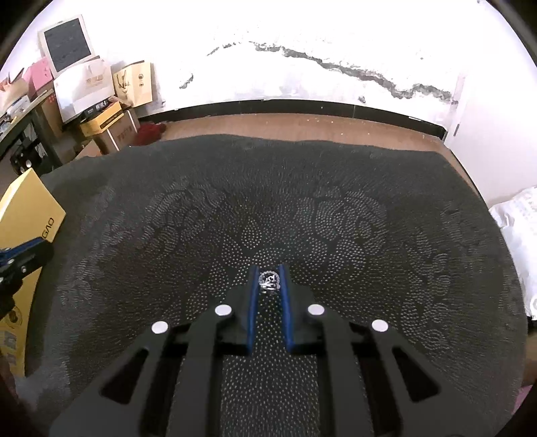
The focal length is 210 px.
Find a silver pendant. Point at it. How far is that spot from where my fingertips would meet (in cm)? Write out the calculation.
Where the fingertips would meet: at (271, 277), depth: about 12.9 cm
Silver pendant: at (269, 279), depth: about 14.7 cm
Forward = object depth - fingertip depth = 14.7 - 12.9 = 1.8 cm
Right of the fingertips: about -0.1 cm
Down from the fingertips: about 0.7 cm
Distance = sqrt(forward^2 + right^2 + down^2) = sqrt(1.8^2 + (-0.1)^2 + 0.7^2) = 1.9 cm
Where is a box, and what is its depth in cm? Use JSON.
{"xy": [121, 132], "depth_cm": 107.0}
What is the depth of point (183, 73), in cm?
109.2
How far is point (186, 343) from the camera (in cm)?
6.4
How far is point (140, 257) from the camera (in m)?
0.165
